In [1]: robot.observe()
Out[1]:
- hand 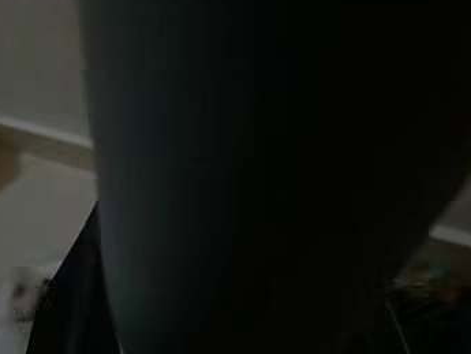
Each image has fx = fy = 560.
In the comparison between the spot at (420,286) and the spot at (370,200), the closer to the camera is the spot at (370,200).
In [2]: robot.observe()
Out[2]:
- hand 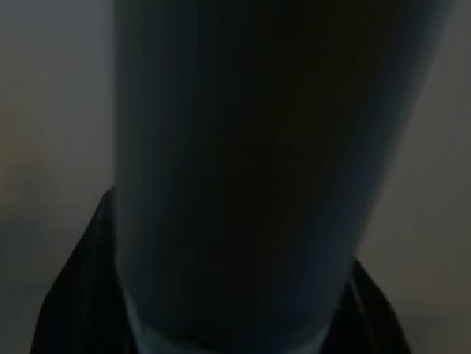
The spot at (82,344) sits 6.3 cm from the camera.
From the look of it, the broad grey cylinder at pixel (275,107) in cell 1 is 4.6 cm from the camera.
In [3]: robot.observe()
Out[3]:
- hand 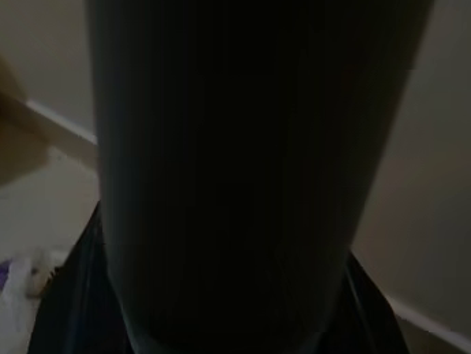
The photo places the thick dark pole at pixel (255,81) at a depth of 4.9 cm.
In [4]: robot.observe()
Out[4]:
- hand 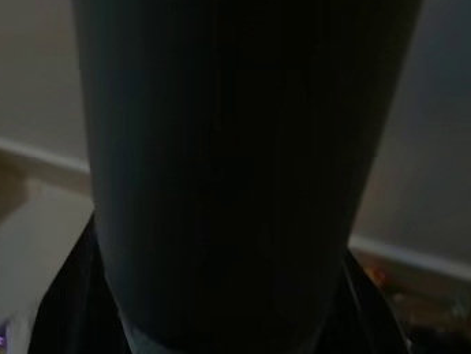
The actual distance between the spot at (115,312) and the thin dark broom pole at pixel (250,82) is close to 3.6 cm.
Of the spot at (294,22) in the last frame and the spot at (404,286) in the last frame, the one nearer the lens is the spot at (294,22) in the last frame.
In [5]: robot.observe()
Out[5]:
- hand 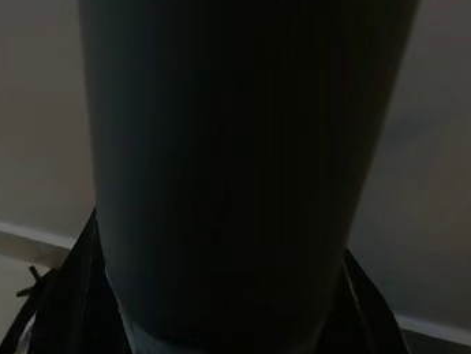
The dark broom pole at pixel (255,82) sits 4.8 cm from the camera.
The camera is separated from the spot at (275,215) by 5.7 cm.
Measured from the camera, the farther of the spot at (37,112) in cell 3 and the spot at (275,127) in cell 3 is the spot at (37,112) in cell 3.
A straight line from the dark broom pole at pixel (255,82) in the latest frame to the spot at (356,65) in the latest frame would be 0.9 cm long.
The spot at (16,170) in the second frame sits 35.8 cm from the camera.
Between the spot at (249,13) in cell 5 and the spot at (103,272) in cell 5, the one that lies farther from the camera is the spot at (103,272) in cell 5.
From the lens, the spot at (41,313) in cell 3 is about 6.9 cm away.
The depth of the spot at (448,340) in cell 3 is 75.4 cm.
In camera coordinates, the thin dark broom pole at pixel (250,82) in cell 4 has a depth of 4.7 cm.
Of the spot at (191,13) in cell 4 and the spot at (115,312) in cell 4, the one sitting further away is the spot at (115,312) in cell 4.
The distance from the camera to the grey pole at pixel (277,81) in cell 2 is 4.2 cm.
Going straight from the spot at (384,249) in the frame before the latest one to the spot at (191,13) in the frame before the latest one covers 70.7 cm.
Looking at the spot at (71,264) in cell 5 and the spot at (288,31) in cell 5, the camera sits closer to the spot at (288,31) in cell 5.
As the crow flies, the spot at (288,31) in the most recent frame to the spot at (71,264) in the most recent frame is 4.4 cm.
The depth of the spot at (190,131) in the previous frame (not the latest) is 5.0 cm.
